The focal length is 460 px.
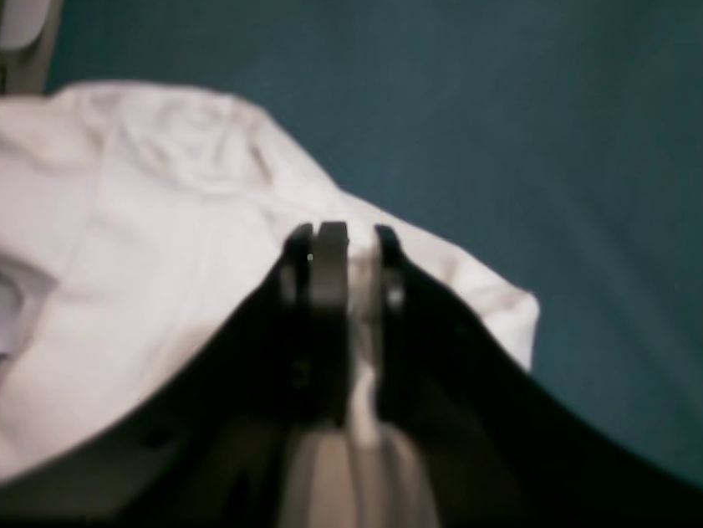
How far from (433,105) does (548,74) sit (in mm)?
32

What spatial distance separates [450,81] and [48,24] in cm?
50.3

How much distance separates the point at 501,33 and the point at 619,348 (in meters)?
0.082

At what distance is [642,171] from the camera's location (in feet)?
0.305

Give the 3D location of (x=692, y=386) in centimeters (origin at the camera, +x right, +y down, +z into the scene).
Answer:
(6.4, 2.3, 8.4)

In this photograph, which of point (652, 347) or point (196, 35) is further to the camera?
point (196, 35)

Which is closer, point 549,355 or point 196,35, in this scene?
point 549,355

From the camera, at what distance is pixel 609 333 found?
3.72 inches

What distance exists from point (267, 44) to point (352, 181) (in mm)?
90

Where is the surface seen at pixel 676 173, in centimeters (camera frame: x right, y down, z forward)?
(6.4, -1.8, 8.9)

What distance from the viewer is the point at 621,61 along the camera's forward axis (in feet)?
0.321

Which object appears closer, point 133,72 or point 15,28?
point 133,72

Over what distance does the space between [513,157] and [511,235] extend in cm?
1.9

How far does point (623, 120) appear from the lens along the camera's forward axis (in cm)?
9.7

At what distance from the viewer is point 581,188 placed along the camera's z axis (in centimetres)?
10.1

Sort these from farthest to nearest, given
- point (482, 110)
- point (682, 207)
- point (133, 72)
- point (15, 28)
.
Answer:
point (15, 28), point (133, 72), point (482, 110), point (682, 207)

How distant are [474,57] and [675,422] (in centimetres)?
9.8

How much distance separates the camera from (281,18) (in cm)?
19.1

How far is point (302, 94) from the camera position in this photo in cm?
17.5

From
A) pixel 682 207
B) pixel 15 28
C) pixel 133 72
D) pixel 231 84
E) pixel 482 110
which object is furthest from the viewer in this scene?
pixel 15 28

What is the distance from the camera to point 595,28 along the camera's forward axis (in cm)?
10.3

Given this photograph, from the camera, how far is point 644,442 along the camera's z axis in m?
0.088

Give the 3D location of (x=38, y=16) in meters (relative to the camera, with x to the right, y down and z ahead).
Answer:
(-0.327, -0.258, 0.482)
